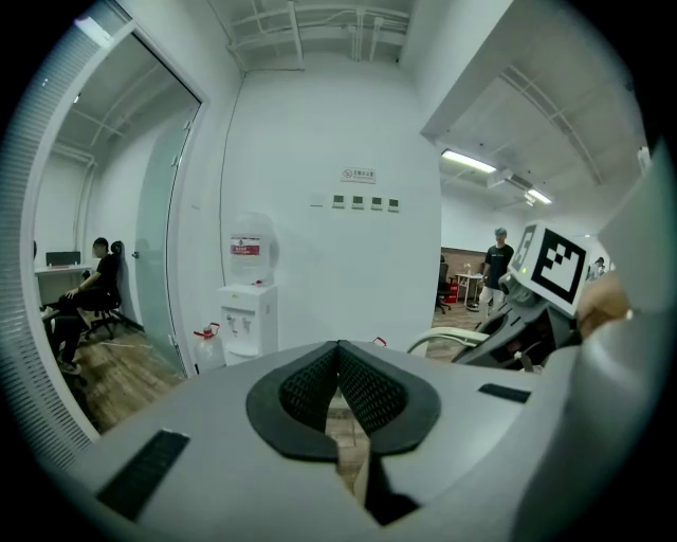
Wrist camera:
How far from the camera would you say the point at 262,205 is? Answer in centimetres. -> 107.3
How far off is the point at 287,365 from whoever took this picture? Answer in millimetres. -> 76
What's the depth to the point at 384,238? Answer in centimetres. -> 110.2
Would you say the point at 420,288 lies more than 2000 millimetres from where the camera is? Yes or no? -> No.
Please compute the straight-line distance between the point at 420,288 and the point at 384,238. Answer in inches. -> 18.6
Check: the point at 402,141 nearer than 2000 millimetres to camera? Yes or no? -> Yes.
